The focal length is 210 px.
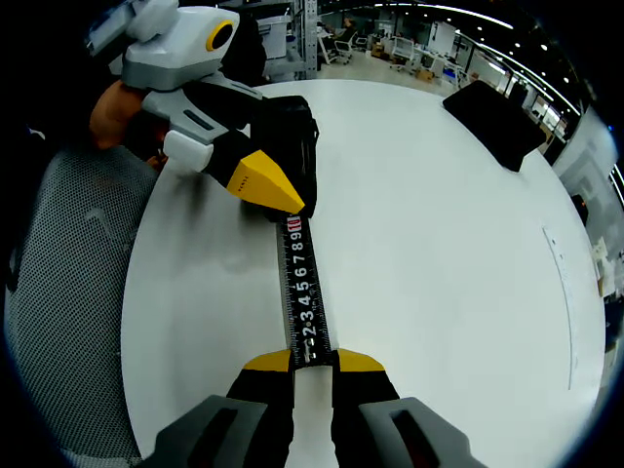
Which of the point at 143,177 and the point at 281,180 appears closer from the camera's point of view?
the point at 281,180

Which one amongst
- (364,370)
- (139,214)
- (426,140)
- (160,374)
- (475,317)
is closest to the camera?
(364,370)

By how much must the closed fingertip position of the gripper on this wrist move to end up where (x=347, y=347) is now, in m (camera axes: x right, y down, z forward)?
(0.019, 0.005, 0.001)

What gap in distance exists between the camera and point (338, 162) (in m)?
0.206

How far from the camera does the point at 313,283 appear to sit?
122mm

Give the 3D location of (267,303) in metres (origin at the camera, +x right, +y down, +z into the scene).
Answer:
(-0.033, 0.040, 0.140)

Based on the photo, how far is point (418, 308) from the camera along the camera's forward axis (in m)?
0.137

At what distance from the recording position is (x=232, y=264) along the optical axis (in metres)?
0.154

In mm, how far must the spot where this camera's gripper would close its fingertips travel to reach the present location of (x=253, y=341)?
45

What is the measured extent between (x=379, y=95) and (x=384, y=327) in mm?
416

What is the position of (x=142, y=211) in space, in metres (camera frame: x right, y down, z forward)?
(-0.216, -0.046, 0.192)

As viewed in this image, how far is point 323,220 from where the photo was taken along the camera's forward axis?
0.562 ft

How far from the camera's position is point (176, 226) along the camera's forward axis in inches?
6.77

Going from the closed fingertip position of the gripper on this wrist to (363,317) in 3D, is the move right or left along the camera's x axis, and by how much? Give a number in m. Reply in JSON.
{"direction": "right", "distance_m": 0.030}

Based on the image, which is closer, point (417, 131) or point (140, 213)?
point (140, 213)

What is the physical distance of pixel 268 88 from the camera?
1.113 ft

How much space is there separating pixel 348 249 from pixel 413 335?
8.4 cm

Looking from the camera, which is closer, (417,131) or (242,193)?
(242,193)

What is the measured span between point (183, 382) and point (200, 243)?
0.392ft

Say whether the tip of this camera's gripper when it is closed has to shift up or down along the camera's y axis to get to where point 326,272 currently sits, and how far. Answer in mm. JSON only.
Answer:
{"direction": "up", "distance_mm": 44}

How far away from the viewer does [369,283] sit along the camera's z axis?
147 millimetres

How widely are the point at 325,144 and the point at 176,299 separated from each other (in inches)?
8.73

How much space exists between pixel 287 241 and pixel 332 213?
0.056 meters

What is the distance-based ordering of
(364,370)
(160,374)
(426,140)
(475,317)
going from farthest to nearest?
(426,140) > (475,317) > (160,374) > (364,370)

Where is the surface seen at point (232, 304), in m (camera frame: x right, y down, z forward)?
(-0.060, 0.042, 0.139)

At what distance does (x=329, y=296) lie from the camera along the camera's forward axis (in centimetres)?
14.2

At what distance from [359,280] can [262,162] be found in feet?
0.346
